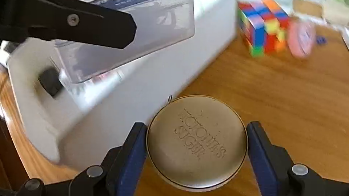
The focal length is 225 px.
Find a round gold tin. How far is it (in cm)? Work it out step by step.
Position in the image: (197, 141)
Edges: (146, 143), (247, 143)
Apparent size = 247 - 146 = 101 px
Physical size ~ 5.1 cm
Depth = focal length * physical size / apparent size = 225 * 5.1 / 101 = 11.4 cm
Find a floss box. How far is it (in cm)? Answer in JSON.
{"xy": [140, 32], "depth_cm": 12.1}
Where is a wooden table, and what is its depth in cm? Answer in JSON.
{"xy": [340, 121], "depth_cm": 22.0}
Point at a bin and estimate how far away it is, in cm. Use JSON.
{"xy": [158, 38], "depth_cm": 12.9}
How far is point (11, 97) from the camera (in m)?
0.346
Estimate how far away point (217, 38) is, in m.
0.298
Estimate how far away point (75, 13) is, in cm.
7.7
